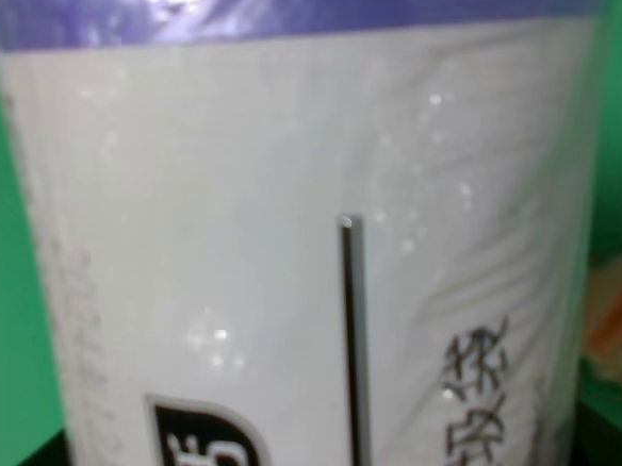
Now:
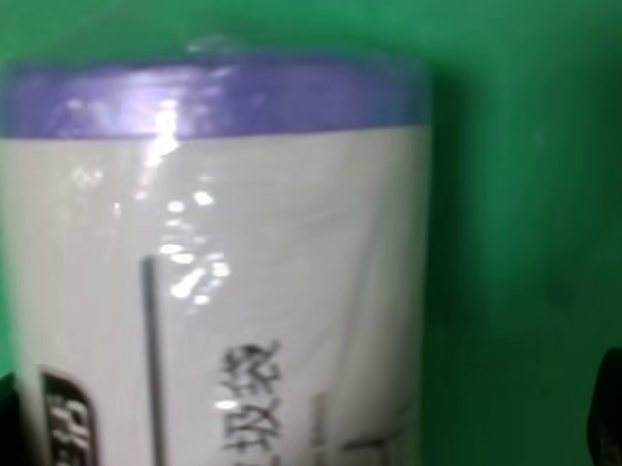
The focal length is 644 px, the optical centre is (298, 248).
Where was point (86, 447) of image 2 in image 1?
moved
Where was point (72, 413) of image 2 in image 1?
moved
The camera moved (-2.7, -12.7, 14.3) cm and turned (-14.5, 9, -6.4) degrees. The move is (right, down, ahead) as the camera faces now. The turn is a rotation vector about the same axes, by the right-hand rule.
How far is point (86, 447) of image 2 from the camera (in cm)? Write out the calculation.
Match in image 1: it moved, so can't triangulate
Estimated depth ≈ 8.8 cm
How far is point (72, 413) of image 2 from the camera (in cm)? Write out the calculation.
Match in image 1: it moved, so can't triangulate
Estimated depth ≈ 8.8 cm
